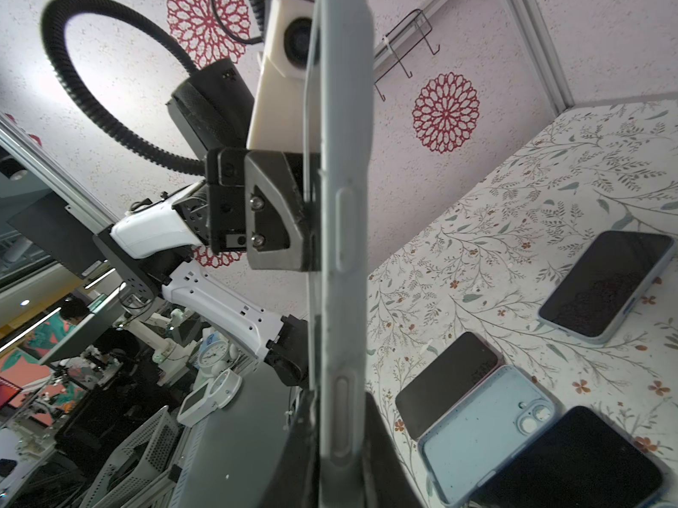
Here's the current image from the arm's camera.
<question>Is the phone case at 477,437 to the gripper's left or to its right?
A) right
B) left</question>
<answer>A</answer>
<question>Measured only along the gripper's pointing direction, how far away from the fingertips is the phone case at 477,437?
A) 7 inches
B) 11 inches
C) 16 inches
D) 5 inches</question>
<answer>D</answer>
